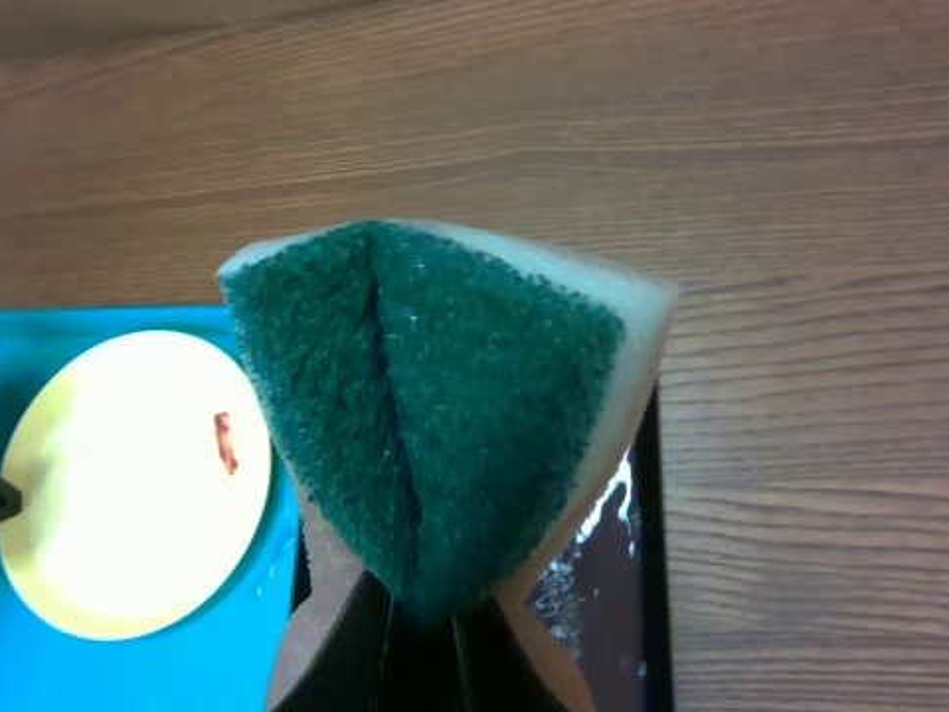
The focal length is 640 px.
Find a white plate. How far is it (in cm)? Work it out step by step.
Position in the image: (137, 461)
Endpoints: (125, 637), (145, 333)
Span in pixels = sqrt((145 - 125)^2 + (637 - 333)^2) = 305 px
Physical span: about 18.9 cm
Distance from the camera = focal length * physical span / span in pixels = 640 * 18.9 / 305 = 39.7 cm
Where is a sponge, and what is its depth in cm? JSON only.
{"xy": [493, 418], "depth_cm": 7.7}
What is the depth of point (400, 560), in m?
0.078
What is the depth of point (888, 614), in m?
0.308
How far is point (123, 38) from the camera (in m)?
0.547
